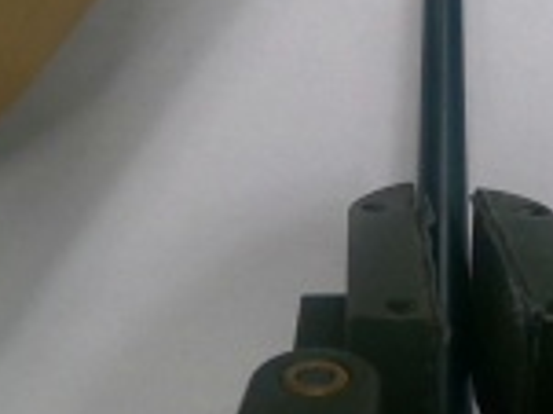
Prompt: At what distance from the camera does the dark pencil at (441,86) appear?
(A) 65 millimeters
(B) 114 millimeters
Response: B

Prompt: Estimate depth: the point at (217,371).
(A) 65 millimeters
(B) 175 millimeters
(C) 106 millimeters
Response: C

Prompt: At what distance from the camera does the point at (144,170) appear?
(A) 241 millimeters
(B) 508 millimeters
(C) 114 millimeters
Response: C

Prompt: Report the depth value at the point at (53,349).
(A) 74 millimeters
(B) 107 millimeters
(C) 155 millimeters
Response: B

